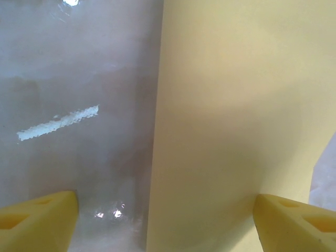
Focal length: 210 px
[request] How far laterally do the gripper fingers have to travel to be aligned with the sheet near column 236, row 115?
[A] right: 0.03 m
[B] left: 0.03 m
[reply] [A]
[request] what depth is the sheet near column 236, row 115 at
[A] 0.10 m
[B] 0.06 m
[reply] [A]
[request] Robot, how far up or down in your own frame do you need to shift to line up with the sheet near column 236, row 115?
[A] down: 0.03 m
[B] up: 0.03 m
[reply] [B]
